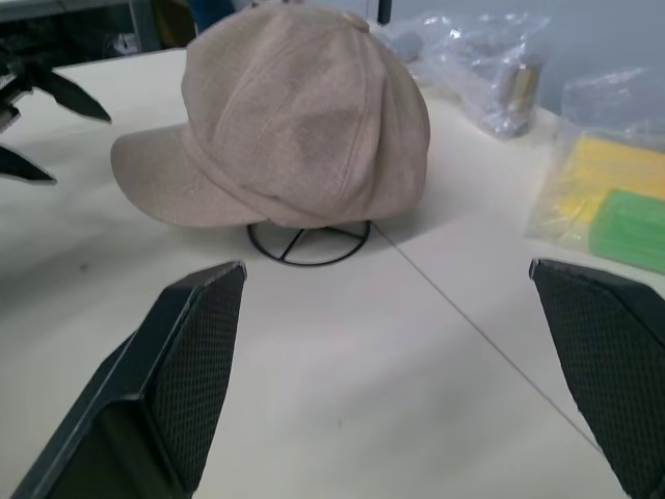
Tell me the distance from the camera to the hat stand located at (309, 242).
A. 90 cm
B. 39 cm
C. 59 cm
D. 136 cm
B
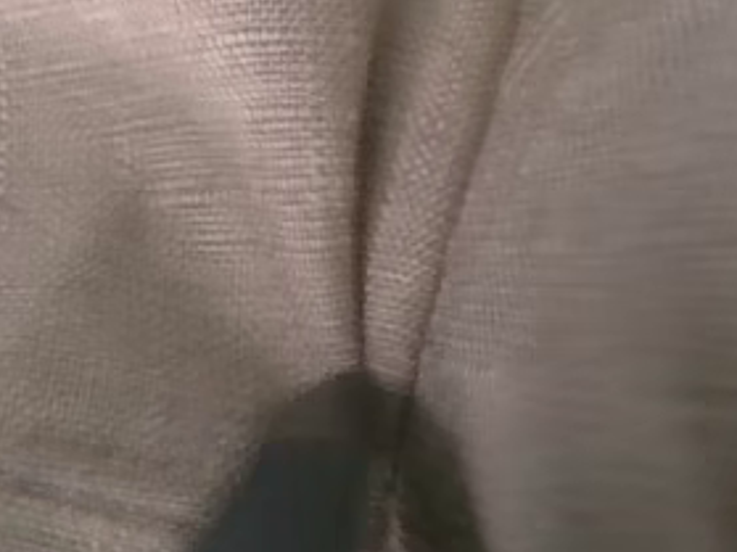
Tell me the distance from the camera to the cap located at (48, 209).
A. 52 cm
B. 112 cm
C. 24 cm
D. 11 cm
D
